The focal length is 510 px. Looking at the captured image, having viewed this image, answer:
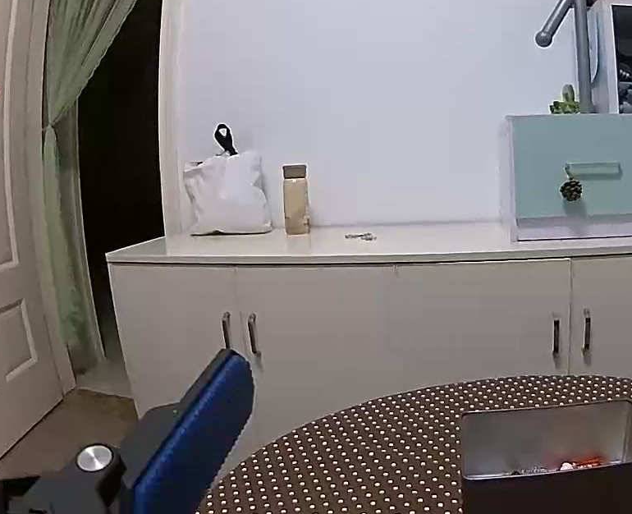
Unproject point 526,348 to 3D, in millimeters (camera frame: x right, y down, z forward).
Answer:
(436, 202, 1002)

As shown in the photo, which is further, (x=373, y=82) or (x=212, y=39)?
(x=212, y=39)

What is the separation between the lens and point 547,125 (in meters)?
0.99

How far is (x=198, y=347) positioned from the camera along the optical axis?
1227 millimetres

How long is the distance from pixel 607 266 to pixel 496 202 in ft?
1.65

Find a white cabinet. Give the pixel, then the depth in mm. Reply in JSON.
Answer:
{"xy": [417, 309], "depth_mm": 1053}

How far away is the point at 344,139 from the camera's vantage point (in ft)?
4.83

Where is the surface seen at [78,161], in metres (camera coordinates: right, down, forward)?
(-1.193, -0.422, 2.281)

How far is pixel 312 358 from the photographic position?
114.2cm

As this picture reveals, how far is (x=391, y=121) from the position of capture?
1.42 meters

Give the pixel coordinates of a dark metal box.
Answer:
(561,470)

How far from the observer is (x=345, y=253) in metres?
1.11

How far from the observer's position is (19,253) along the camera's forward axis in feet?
6.17

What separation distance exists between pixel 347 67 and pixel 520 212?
701 mm

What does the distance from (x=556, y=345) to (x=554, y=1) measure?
3.229 feet

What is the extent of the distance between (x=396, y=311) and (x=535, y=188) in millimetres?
407

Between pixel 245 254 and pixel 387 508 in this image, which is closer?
pixel 387 508

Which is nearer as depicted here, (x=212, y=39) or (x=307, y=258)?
(x=307, y=258)

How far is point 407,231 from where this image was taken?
1.36m
